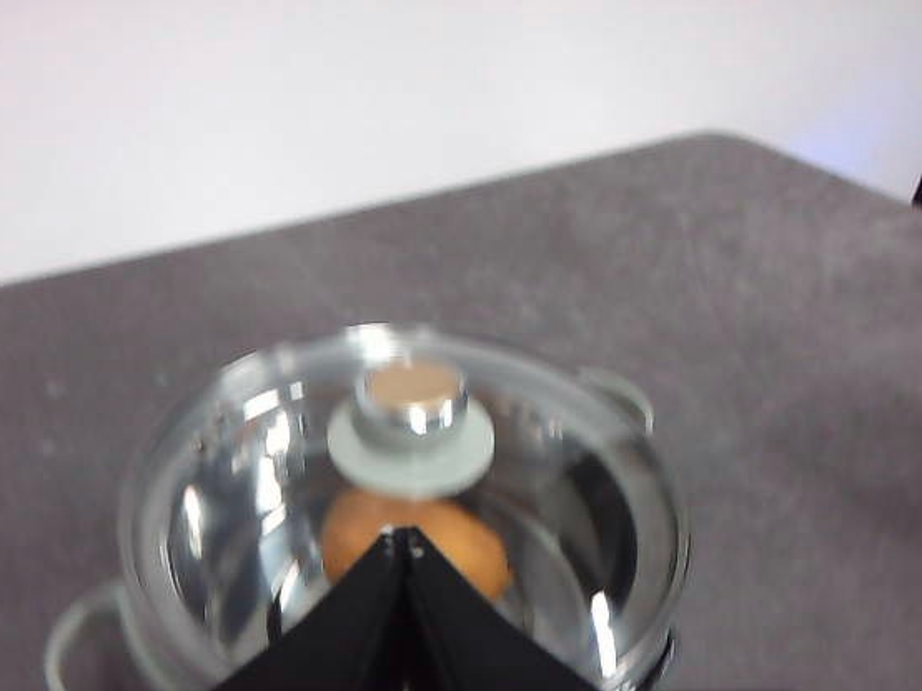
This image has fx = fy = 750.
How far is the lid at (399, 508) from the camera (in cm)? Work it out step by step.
Actual size ≈ 23.7 cm
Edge pixels: (122, 508), (678, 508)
Size in the image = 678 − 122 = 556 px
Distance = focal length × actual size ÷ size in the image = 750 × 23.7 ÷ 556 = 32.0 cm
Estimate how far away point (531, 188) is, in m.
0.913
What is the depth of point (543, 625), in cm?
38.5
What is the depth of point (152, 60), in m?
0.667
